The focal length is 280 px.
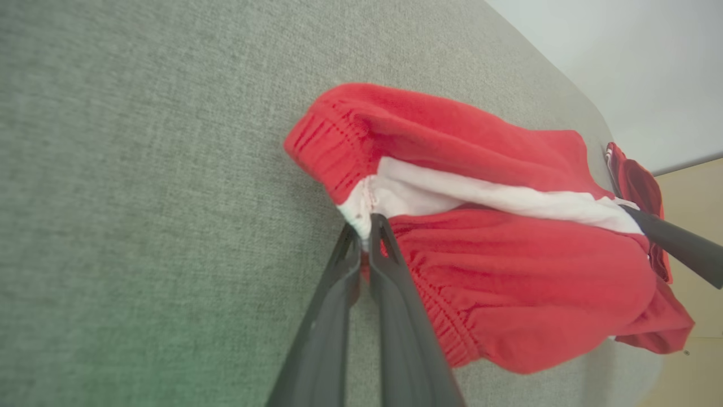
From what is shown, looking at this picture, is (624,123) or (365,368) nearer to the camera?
(365,368)

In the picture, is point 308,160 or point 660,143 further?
point 660,143

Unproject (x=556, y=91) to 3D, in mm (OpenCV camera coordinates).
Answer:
(244, -156, 335)

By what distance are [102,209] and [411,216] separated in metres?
0.110

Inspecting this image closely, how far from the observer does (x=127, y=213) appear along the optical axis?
0.083m

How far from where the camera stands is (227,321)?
9.4 centimetres

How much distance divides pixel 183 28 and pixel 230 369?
0.128 m

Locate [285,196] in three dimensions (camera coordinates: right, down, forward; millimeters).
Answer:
(-31, -8, 112)

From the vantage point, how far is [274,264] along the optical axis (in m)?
0.105

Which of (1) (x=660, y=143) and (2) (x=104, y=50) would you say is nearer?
(2) (x=104, y=50)

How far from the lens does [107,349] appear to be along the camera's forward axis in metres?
0.076

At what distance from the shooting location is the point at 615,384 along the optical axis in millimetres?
272

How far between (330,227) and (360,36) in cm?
11.5

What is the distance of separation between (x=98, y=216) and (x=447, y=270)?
5.07 inches

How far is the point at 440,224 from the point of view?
0.411 feet

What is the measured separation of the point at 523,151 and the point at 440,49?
102 mm

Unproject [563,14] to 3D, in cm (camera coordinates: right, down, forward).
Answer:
(38.1, -38.1, 49.1)

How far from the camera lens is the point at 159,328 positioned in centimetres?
8.4

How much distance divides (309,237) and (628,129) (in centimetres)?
110.9

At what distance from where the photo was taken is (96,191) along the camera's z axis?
8.0cm

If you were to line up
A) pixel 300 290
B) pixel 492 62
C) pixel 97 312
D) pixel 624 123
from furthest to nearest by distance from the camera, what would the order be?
pixel 624 123, pixel 492 62, pixel 300 290, pixel 97 312

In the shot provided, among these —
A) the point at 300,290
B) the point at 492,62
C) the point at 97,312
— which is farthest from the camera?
the point at 492,62

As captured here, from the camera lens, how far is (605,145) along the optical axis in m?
0.404
